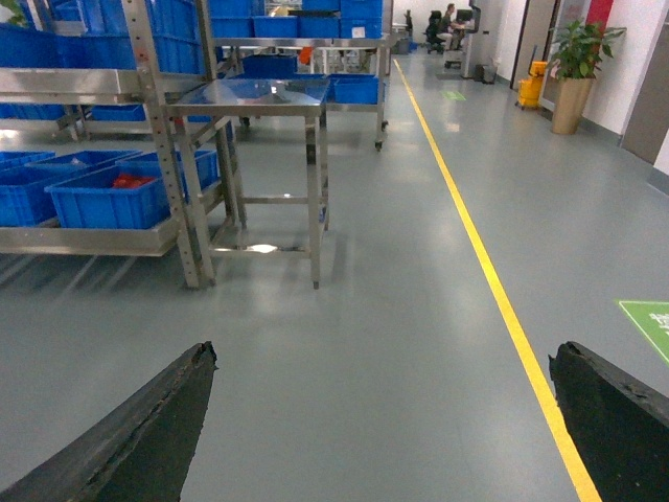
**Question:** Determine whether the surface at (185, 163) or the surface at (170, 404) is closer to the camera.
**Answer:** The surface at (170, 404)

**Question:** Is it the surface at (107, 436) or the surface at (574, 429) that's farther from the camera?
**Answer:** The surface at (574, 429)

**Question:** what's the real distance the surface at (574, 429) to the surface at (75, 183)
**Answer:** Approximately 1.93 metres

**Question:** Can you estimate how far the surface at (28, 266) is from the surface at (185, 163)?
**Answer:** Approximately 1.11 metres

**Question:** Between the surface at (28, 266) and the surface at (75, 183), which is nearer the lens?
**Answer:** The surface at (75, 183)

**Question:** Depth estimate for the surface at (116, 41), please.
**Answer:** Approximately 1.65 metres

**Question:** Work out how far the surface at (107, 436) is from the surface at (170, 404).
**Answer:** Approximately 0.01 metres

